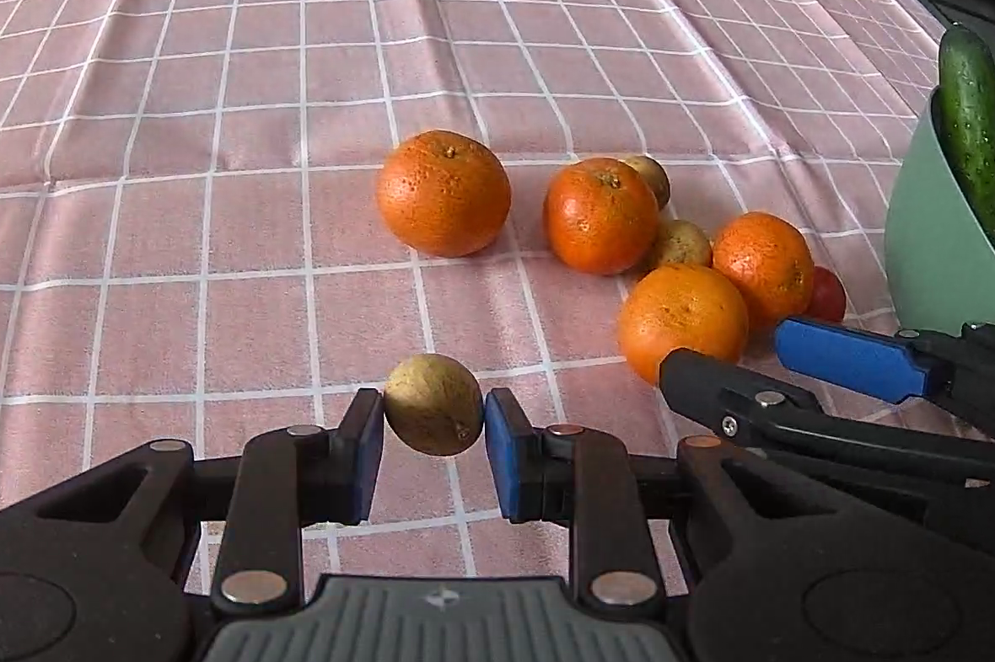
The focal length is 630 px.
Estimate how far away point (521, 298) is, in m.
0.227
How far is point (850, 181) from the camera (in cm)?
29.6
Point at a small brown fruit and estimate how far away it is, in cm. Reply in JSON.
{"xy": [646, 165], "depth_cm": 24.5}
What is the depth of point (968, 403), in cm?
12.5
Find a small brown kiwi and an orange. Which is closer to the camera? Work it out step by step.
Small brown kiwi: pixel (430, 397), depth: about 14.3 cm
Orange: pixel (444, 196), depth: about 21.0 cm
Comparison: 14.3 < 21.0
Answer: small brown kiwi
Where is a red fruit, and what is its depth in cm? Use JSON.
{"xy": [828, 295], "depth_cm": 21.8}
